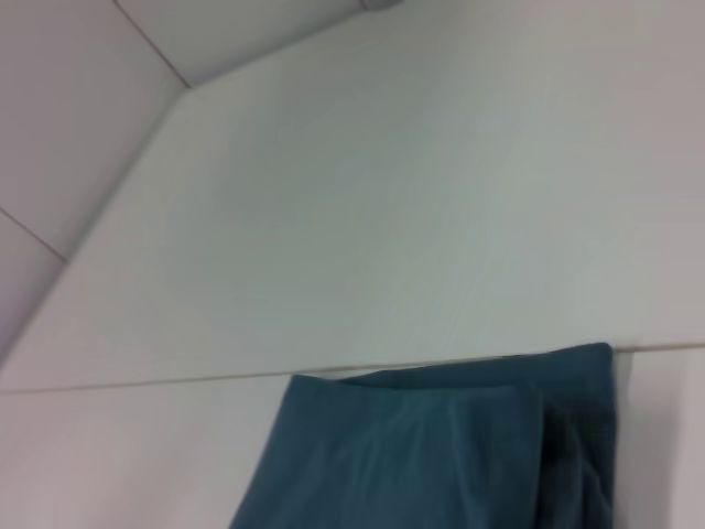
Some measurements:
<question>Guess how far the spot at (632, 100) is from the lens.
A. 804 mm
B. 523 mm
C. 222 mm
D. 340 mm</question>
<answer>B</answer>
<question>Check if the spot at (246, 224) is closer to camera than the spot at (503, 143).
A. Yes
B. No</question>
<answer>B</answer>
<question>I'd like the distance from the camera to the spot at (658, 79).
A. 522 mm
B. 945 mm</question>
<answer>A</answer>
